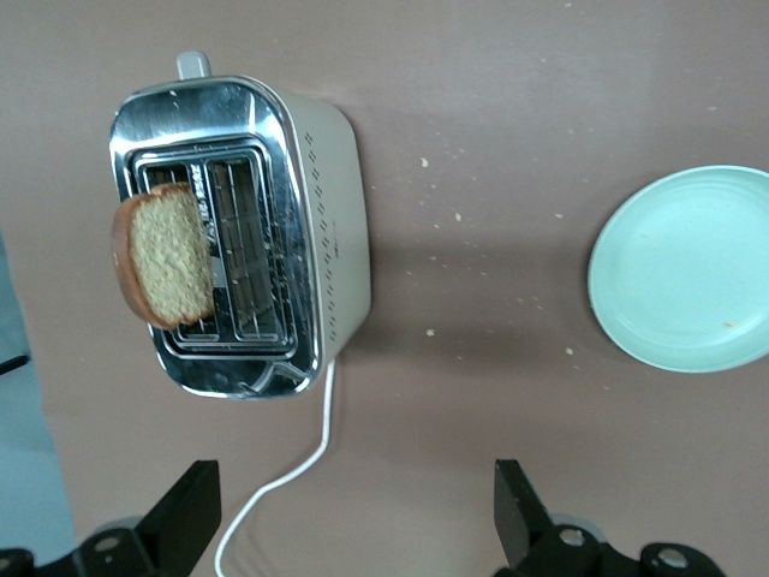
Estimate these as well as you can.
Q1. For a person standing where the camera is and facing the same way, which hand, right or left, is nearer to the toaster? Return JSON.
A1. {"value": "left"}

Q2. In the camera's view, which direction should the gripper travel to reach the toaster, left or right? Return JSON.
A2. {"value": "left"}

